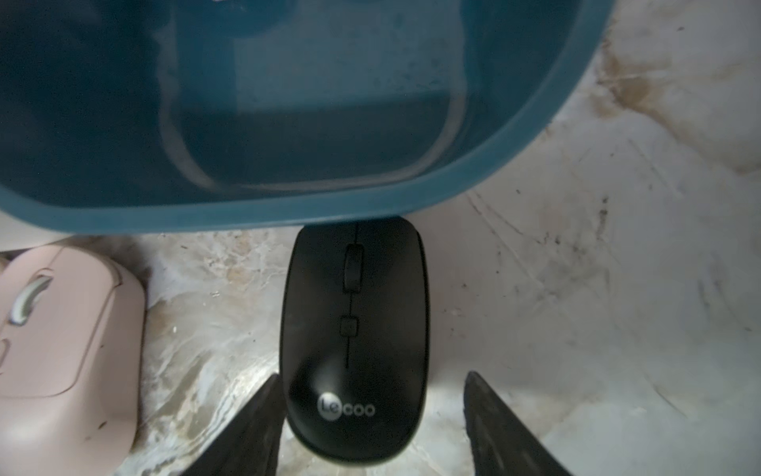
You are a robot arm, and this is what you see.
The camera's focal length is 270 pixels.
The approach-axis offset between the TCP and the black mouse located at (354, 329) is 0.9 centimeters.
